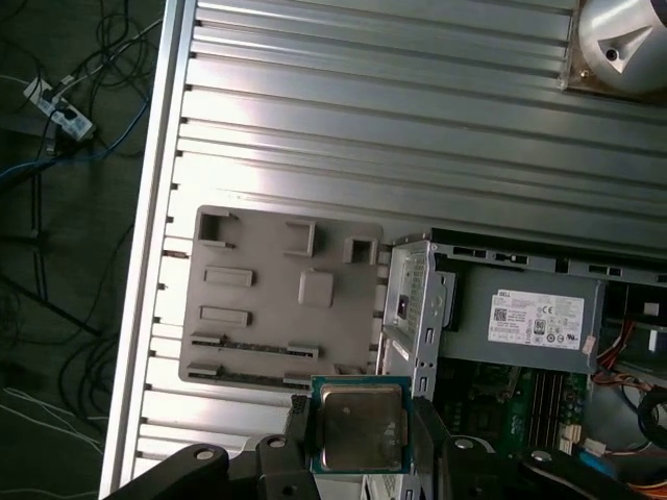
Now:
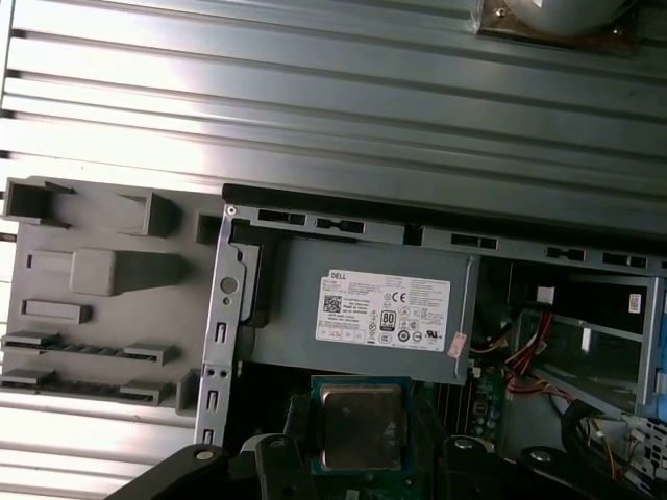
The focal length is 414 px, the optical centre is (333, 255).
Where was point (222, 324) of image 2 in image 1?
[430, 329]
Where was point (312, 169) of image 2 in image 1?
[429, 200]
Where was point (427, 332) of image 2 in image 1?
[567, 335]
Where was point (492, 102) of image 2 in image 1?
[574, 146]
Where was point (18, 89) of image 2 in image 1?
[188, 133]
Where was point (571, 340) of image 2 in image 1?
[642, 342]
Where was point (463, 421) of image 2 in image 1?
[555, 407]
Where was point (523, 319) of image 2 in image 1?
[603, 325]
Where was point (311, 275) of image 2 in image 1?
[485, 293]
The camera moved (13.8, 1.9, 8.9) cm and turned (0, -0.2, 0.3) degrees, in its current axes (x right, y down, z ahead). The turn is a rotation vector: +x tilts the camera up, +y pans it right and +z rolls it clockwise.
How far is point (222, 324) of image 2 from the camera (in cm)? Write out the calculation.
Same point in image 1: (430, 329)
Lens distortion: small
With the camera's turn undone = (430, 329) rotated by (0, 0.2, -0.3) degrees = (432, 329)
Parallax in x = 432 - 222 = 210 px
Pixels from centre = 432 - 333 = 99 px
Depth = (focal length * move right - pixels from centre * move ahead) / parallax = (414 * 13.8 - 99 * 8.9) / 210 = (5713.2 - 881.1) / 210 = 4832.1 / 210 = 23.0 cm
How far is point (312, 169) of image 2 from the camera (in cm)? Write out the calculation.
Same point in image 1: (429, 200)
Lens distortion: small
With the camera's turn undone = (429, 200) rotated by (0, 0.2, -0.3) degrees = (430, 199)
Parallax in x = 430 - 312 = 118 px
Pixels from centre = 430 - 333 = 97 px
Depth = (focal length * move right - pixels from centre * move ahead) / parallax = (414 * 13.8 - 97 * 8.9) / 118 = (5713.2 - 863.3) / 118 = 4849.9 / 118 = 41.1 cm
